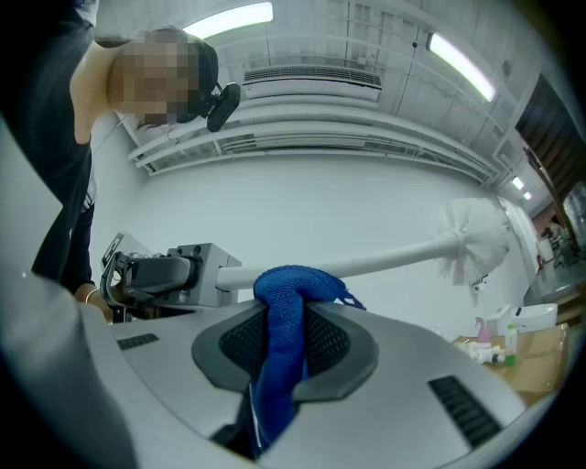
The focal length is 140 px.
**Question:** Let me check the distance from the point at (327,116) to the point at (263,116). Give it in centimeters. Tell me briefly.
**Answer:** As the crow flies, the point at (327,116) to the point at (263,116) is 62.9cm.

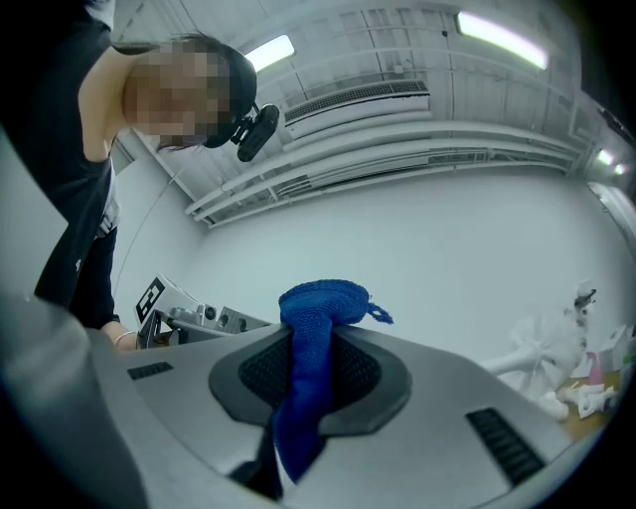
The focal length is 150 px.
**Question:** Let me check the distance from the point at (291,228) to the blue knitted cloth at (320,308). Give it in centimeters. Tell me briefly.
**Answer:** As the crow flies, the point at (291,228) to the blue knitted cloth at (320,308) is 138.5cm.

